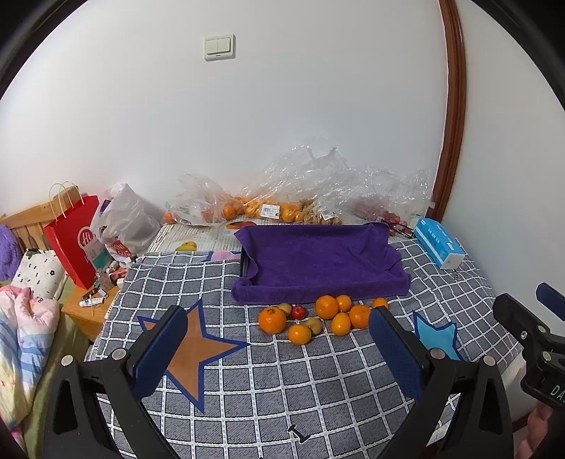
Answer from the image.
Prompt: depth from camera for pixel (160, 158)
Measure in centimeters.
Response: 57.9 centimeters

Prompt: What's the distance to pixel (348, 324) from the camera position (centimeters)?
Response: 31.5 centimeters

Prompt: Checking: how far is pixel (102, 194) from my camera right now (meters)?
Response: 0.614 meters

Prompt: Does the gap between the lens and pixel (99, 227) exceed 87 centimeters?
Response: nope

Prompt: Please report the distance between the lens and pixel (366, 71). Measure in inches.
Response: 17.9 inches

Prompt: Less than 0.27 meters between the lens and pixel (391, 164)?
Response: nope

